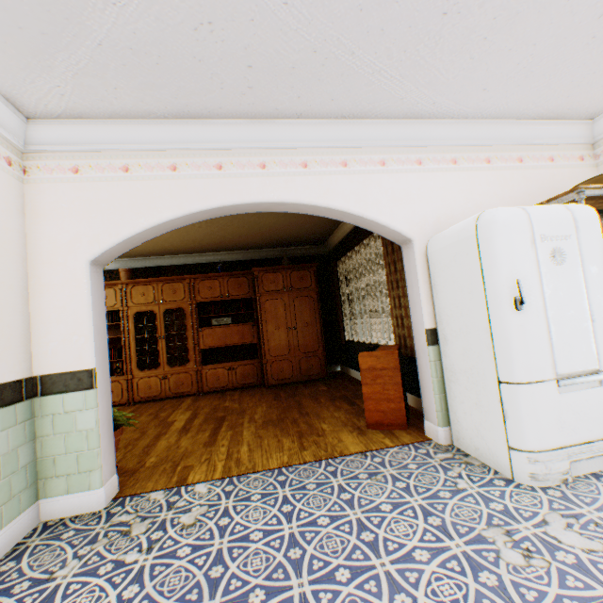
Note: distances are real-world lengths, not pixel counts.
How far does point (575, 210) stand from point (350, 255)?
12.8 feet

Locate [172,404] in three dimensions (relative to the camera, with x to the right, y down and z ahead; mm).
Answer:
(-2489, 1997, 5836)

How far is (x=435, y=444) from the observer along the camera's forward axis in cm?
293

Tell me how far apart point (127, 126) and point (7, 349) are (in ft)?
6.58

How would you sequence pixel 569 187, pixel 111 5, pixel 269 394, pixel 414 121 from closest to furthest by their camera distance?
pixel 111 5
pixel 414 121
pixel 569 187
pixel 269 394

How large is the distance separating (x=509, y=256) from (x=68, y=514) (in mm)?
3922

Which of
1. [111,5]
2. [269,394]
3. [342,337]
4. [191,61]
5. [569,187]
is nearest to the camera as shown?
[111,5]

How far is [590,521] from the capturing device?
1.74 m

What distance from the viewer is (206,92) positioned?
239 centimetres

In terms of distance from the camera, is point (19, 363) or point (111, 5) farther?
point (19, 363)

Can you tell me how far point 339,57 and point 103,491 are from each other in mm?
3830

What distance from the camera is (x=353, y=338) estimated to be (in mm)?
6789

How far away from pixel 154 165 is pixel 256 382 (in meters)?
4.96

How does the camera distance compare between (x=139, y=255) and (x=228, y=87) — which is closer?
(x=228, y=87)

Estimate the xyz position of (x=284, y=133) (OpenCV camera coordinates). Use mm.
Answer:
(-165, -1592, 2854)

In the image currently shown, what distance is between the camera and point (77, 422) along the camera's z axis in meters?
2.45

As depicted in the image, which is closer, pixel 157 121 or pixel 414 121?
pixel 157 121

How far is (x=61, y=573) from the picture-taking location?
1.78 meters

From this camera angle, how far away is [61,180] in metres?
2.58

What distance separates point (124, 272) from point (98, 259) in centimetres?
443

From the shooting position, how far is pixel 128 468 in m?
3.14

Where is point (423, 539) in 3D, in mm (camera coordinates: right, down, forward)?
(705, 1374, 1741)

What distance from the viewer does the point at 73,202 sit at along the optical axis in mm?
2580
